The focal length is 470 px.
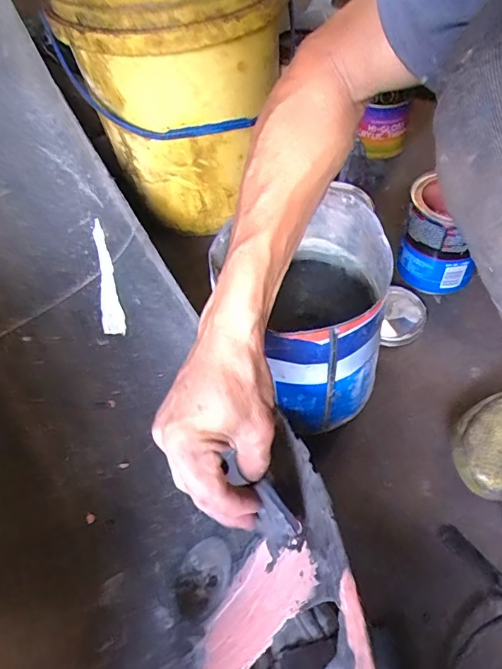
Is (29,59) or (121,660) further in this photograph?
(29,59)

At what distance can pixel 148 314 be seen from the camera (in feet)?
1.847

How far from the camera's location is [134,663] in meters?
0.344

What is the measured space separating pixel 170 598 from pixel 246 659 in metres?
0.108

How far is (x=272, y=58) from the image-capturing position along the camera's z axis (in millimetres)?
575

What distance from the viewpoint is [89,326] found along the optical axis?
0.594 metres

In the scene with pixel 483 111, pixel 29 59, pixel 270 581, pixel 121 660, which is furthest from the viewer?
pixel 29 59

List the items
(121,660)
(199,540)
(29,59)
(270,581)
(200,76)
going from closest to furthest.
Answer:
(270,581) < (121,660) < (199,540) < (200,76) < (29,59)

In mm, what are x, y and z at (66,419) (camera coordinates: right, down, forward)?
(-204, 95, 534)

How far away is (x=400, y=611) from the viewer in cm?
40.2

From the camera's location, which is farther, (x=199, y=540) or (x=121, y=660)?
(x=199, y=540)

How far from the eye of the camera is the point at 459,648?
1.254 ft

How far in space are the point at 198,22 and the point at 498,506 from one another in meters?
0.557

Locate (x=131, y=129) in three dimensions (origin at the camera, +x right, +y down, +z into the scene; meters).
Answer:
(-0.144, -0.249, 0.578)

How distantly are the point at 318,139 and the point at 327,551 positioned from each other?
26.7 centimetres

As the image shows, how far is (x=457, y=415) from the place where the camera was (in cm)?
50.2

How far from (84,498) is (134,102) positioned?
0.438 metres

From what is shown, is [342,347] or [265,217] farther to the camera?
[342,347]

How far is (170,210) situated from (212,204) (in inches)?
2.59

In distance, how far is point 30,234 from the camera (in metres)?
0.612

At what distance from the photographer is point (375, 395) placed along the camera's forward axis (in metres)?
0.522

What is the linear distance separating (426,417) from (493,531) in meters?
0.126

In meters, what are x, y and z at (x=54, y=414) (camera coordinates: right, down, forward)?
(-0.219, 0.089, 0.537)
